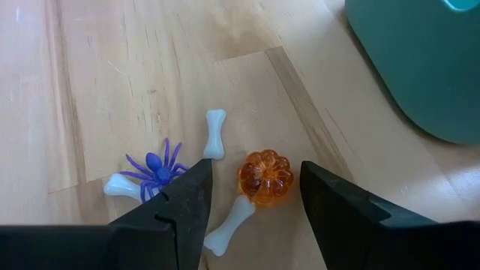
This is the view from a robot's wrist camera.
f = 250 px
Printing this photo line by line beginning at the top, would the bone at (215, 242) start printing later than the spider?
yes
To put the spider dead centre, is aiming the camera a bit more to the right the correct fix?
no
